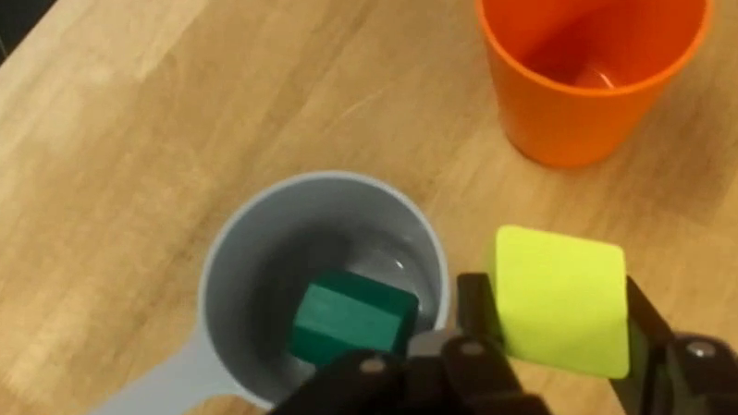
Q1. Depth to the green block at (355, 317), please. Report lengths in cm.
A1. 24.3 cm.

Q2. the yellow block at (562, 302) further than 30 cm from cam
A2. No.

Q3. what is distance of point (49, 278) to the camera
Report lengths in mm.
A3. 315 mm.

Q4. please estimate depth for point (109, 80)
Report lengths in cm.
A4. 34.7 cm.

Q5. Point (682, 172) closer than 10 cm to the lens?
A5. No.

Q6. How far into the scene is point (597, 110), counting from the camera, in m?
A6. 0.223 m.

